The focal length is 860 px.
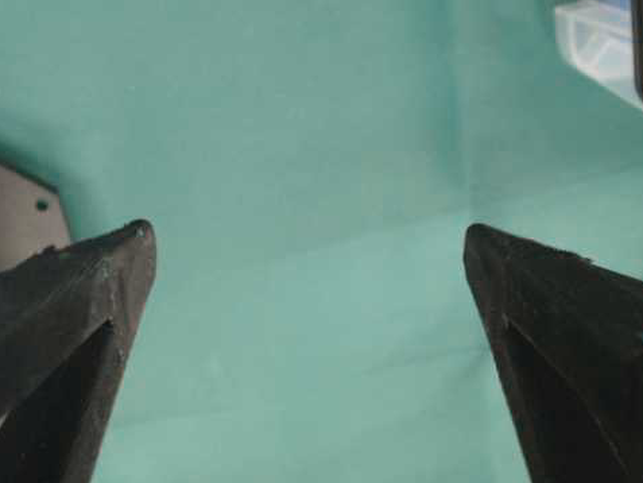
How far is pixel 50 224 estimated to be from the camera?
0.369 meters

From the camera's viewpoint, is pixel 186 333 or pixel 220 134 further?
pixel 186 333

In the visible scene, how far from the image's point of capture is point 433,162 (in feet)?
1.338

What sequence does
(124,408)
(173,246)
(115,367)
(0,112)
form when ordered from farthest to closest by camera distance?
(124,408), (173,246), (0,112), (115,367)

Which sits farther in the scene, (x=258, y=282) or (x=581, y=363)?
(x=258, y=282)

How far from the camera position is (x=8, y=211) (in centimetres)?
36.2

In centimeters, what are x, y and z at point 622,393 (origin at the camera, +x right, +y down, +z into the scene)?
(3.5, 1.8, 10.1)

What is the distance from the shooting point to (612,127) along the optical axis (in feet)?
1.368

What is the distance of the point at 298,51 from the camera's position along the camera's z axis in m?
0.373

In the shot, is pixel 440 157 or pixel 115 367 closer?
pixel 115 367

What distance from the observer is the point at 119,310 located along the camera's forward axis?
0.462 feet

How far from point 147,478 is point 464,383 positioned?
6.96 inches

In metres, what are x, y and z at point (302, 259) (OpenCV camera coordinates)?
(-0.009, 0.009, 0.418)

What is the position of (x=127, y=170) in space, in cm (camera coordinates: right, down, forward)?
(-8.7, -3.2, 38.2)

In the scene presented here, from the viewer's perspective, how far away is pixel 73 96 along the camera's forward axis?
0.364 m

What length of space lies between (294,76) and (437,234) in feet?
0.358

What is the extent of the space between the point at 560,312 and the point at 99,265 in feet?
0.226

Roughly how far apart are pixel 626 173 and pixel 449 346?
4.94 inches

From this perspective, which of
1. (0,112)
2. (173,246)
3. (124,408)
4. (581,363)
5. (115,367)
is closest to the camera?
(581,363)

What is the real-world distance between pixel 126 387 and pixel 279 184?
0.433 ft

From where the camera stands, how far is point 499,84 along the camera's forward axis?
0.397m

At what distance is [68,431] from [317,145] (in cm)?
27.5

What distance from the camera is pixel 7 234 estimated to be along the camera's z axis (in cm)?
36.7
